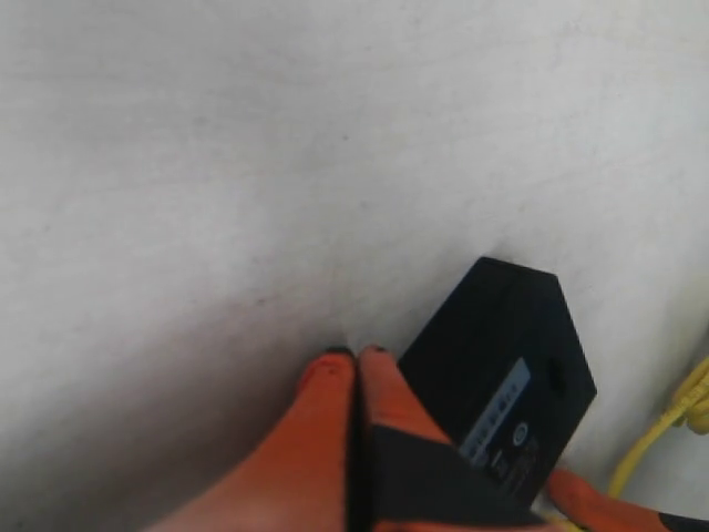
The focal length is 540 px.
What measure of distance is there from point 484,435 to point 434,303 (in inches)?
1.43

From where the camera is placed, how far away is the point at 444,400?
0.127 metres

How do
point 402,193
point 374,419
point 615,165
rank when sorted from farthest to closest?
point 615,165 → point 402,193 → point 374,419

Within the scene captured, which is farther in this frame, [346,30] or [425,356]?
[425,356]

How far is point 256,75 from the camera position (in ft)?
0.332

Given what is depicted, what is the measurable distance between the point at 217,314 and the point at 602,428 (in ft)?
0.674

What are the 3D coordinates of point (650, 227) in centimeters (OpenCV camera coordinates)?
(12.7, -0.6, 23.4)

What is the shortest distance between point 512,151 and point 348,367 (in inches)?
3.45

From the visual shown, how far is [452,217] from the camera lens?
147mm

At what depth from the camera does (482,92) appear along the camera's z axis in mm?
145

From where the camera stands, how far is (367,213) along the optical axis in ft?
0.414

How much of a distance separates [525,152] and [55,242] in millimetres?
128

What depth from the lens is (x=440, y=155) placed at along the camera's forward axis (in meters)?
0.139

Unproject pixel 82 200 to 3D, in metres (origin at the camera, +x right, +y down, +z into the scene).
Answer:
(-0.042, -0.006, 0.086)

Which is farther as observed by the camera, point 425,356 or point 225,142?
point 425,356

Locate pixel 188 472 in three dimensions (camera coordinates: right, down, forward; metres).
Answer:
(-0.032, 0.046, 0.108)

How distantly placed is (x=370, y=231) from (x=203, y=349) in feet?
0.152

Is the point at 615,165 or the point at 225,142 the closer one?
the point at 225,142

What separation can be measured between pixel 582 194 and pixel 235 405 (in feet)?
0.456

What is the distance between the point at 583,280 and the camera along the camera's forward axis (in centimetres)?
20.3

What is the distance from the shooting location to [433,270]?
0.479 feet

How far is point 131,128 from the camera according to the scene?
0.089 m

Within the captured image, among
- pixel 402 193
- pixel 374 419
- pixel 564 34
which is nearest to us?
pixel 374 419
